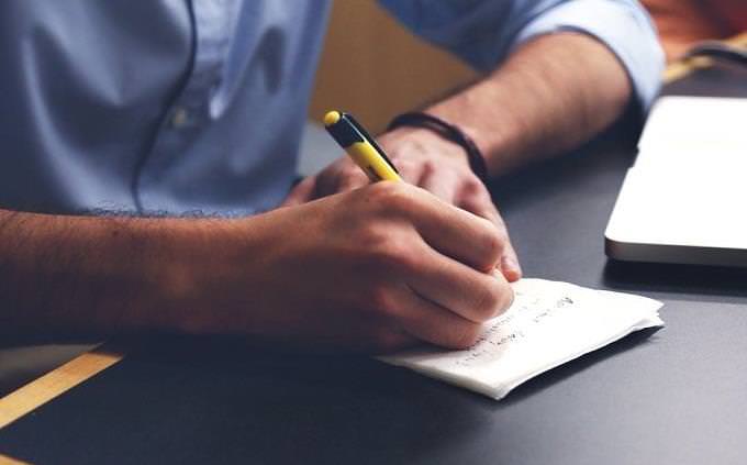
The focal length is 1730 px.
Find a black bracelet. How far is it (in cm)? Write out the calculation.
Pixel: (446, 134)
Edges: (402, 113), (487, 166)
Size in the image = √((487 − 402)² + (166 − 113)²) = 100 px
Actual size ≈ 6.2 cm
Depth = focal length × actual size ÷ size in the image = 1730 × 6.2 ÷ 100 = 107.3 cm
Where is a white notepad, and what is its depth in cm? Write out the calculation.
Pixel: (535, 336)
Edges: (379, 358), (658, 301)
Size in the image = √((658 − 379)² + (358 − 301)²) = 285 px
Actual size ≈ 13.5 cm
Depth = focal length × actual size ÷ size in the image = 1730 × 13.5 ÷ 285 = 81.9 cm
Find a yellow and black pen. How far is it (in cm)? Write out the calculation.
Pixel: (360, 146)
Edges: (327, 113), (397, 180)
Size in the image = √((397 − 327)² + (180 − 113)²) = 97 px
Actual size ≈ 4.7 cm
Depth = focal length × actual size ÷ size in the image = 1730 × 4.7 ÷ 97 = 83.8 cm
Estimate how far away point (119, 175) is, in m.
1.145
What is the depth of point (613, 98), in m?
1.175
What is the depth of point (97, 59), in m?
1.099
